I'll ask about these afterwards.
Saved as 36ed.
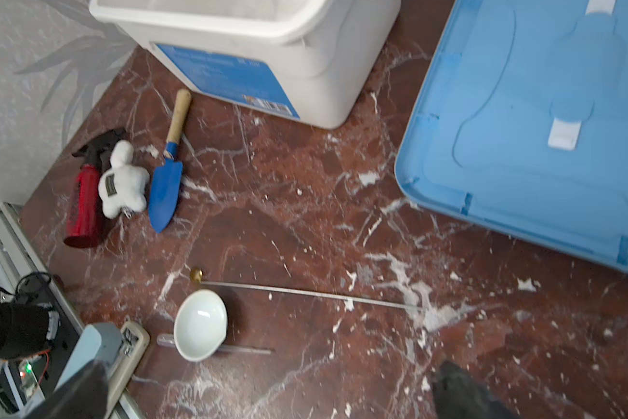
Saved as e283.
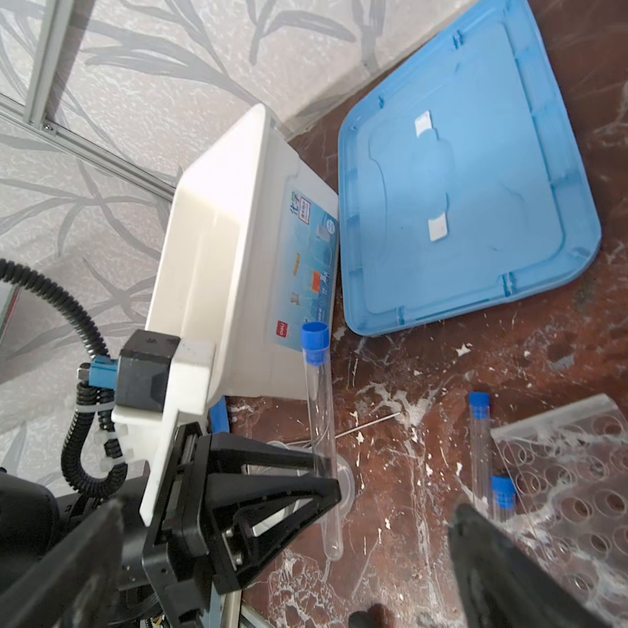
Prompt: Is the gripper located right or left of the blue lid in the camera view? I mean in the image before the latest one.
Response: left

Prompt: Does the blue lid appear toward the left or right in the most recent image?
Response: right

